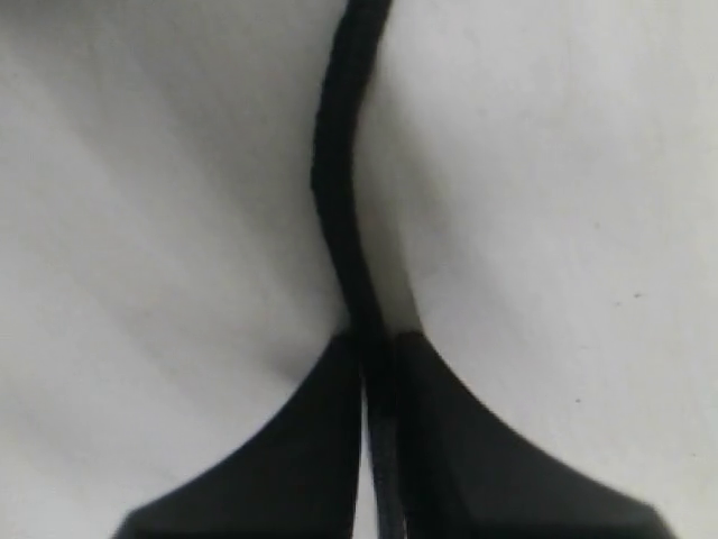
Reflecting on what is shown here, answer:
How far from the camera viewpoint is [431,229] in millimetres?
108

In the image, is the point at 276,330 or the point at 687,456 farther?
the point at 687,456

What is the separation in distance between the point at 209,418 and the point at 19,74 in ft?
0.26

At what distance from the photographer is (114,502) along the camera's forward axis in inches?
5.41

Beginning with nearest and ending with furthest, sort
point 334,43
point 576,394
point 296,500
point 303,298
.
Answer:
point 296,500 → point 334,43 → point 303,298 → point 576,394

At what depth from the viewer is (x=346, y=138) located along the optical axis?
9.6 centimetres

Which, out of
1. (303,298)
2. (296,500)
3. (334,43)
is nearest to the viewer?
(296,500)

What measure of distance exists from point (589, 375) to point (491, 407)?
2.4 centimetres

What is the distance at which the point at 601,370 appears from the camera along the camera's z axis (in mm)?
129

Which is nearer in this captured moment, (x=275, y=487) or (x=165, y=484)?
(x=275, y=487)

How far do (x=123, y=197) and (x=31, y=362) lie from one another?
44 millimetres

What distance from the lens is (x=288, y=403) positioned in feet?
0.28

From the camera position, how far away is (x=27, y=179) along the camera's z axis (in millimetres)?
96

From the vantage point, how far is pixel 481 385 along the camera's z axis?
12.9 centimetres

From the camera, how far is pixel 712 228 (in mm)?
112

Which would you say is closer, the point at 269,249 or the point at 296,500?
the point at 296,500

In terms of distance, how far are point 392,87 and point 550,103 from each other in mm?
28

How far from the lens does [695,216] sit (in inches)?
4.34

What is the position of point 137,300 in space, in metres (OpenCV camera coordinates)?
(-0.043, 0.010, 0.110)

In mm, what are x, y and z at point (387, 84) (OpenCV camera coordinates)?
(5, -28, 93)

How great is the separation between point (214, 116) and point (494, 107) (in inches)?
1.88

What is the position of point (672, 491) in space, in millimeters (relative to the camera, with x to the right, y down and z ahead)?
(87, 67, 154)

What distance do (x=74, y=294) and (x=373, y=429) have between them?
68 mm
